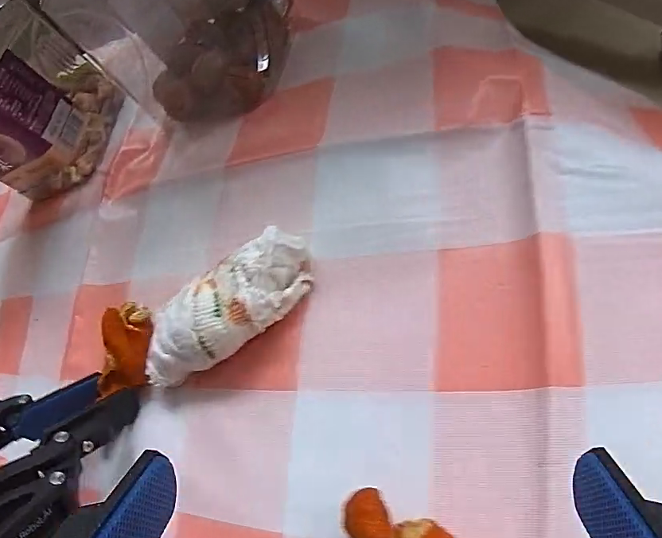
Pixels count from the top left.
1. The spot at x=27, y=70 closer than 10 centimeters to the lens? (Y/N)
N
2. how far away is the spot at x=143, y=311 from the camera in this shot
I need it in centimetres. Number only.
22.1
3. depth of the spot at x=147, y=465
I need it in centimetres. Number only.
10.0
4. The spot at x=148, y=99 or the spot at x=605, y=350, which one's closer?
spot at x=605, y=350
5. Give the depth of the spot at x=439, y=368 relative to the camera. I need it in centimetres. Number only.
17.0
